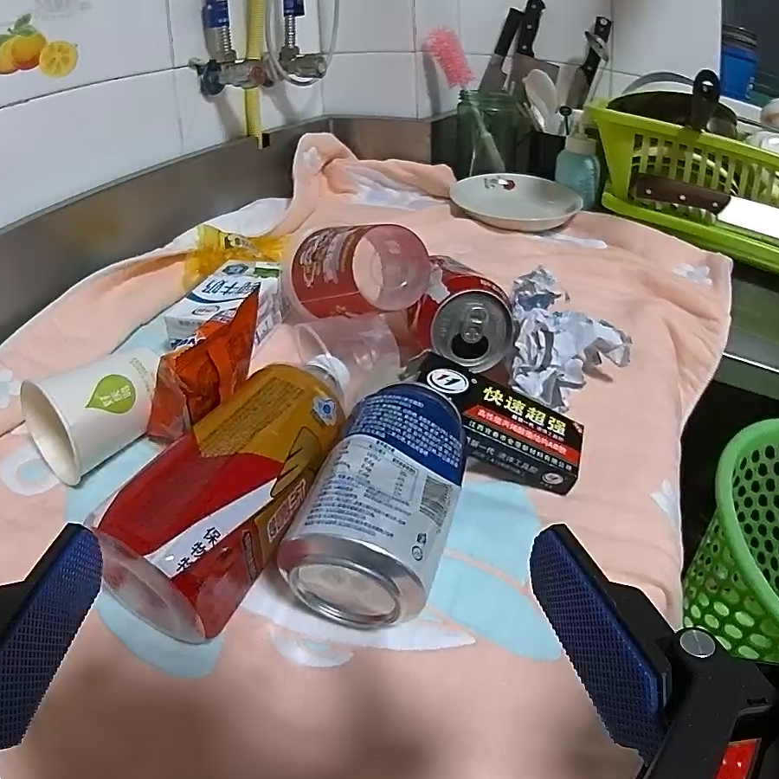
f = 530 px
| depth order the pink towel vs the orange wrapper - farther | orange wrapper |
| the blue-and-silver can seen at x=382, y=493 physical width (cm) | 6.0 |
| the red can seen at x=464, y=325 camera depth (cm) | 31.9 |
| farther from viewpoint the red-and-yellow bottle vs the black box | black box |
